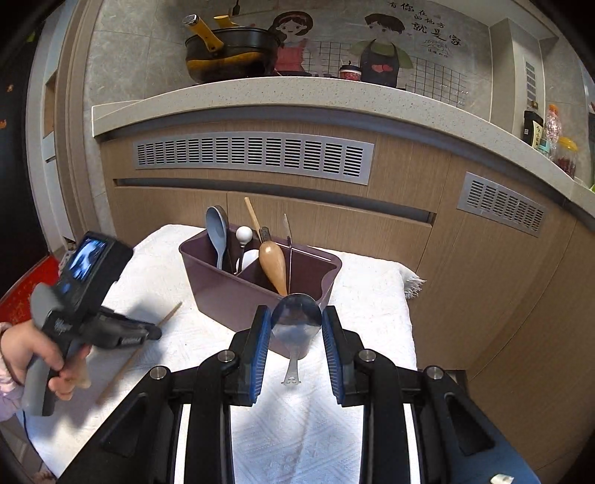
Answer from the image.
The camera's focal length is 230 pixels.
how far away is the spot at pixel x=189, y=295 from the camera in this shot 33.2 cm.
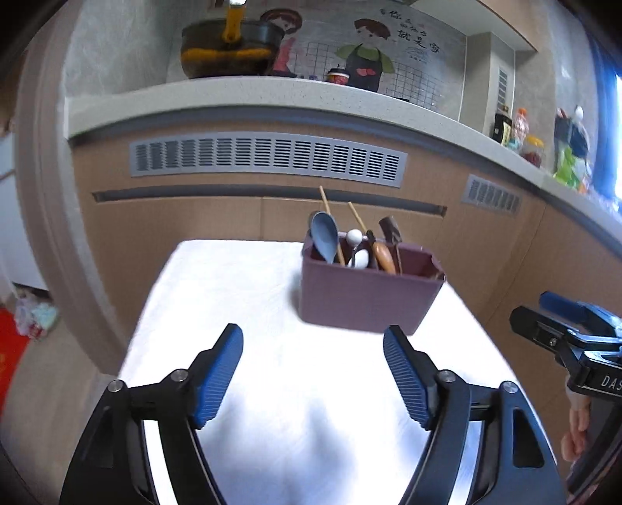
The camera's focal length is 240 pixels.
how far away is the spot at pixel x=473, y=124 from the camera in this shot 78.3 cm.
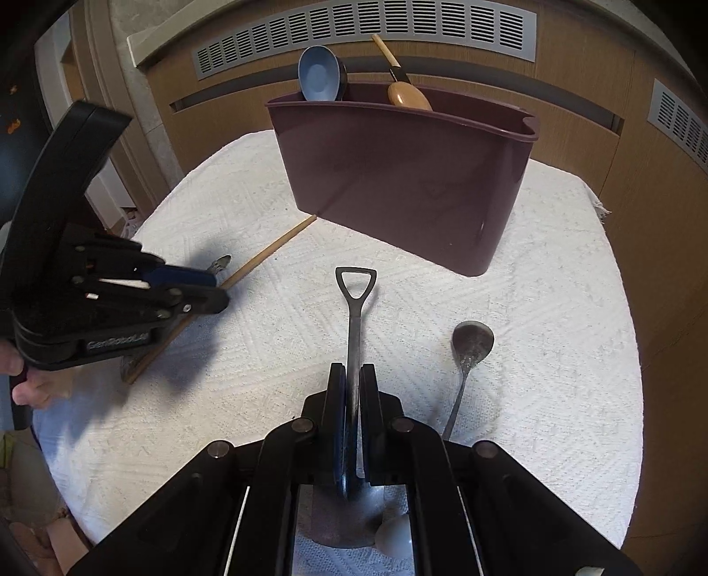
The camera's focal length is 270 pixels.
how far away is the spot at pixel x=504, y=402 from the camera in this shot 12.3 cm.
